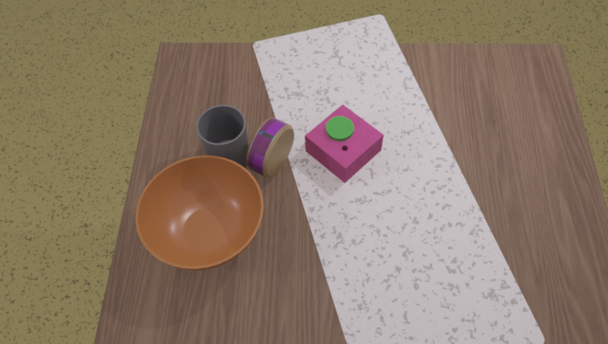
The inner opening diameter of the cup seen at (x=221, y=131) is 6.6 cm.
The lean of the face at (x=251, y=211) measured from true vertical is 36 deg.
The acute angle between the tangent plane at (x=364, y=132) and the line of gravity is 90 deg.
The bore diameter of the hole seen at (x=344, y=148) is 1.0 cm.
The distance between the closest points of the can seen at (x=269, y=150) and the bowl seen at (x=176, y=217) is 1.8 cm.
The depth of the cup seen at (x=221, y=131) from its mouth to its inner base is 8.3 cm.
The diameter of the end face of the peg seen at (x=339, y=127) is 4.2 cm.
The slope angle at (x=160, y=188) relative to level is 68 deg.
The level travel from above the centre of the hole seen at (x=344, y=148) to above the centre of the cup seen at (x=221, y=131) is 17.9 cm.
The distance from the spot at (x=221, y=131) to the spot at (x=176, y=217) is 15.1 cm.
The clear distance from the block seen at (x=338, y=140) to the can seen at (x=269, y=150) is 1.6 cm.
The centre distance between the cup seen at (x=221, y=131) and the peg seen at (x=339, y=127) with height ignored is 17.3 cm.
